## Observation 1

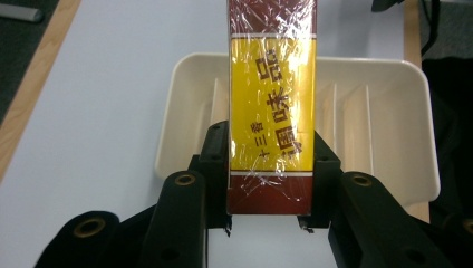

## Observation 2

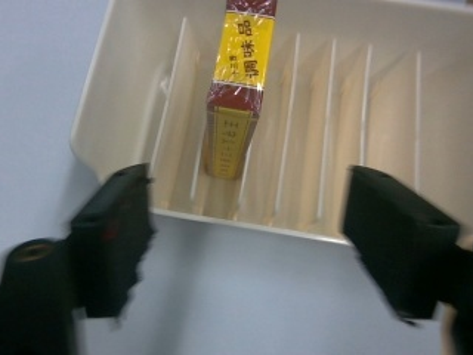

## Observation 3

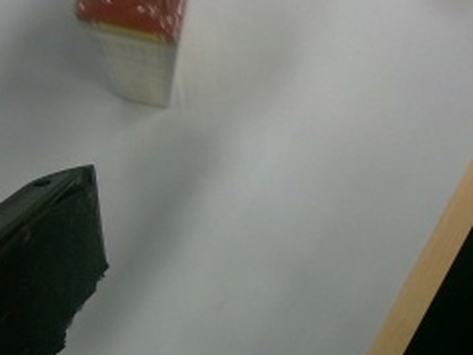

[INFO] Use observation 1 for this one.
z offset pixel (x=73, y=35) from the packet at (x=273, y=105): 30.4 centimetres.
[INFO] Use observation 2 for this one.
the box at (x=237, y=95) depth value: 13.0 centimetres.
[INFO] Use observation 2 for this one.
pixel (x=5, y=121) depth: 25.8 centimetres.
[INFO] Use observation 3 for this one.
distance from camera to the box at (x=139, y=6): 9.8 centimetres.
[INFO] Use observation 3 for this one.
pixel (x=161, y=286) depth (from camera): 22.2 centimetres.
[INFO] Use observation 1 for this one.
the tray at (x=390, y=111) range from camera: 25.3 centimetres.
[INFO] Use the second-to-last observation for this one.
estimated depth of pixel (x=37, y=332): 4.8 centimetres.
